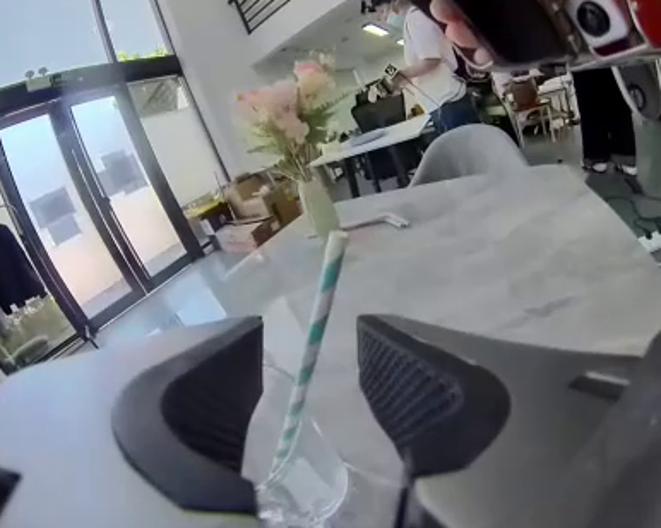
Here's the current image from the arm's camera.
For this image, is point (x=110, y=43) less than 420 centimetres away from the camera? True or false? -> true
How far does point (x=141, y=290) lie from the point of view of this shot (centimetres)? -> Depth: 271.8 centimetres.
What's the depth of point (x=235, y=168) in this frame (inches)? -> Point (x=235, y=168) sits about 132.4 inches away.
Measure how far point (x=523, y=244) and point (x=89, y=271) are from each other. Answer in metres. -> My estimate is 3.529 metres.
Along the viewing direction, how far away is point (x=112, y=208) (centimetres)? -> About 232.4 centimetres from the camera.
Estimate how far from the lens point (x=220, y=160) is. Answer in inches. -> Somewhere near 130.6 inches.
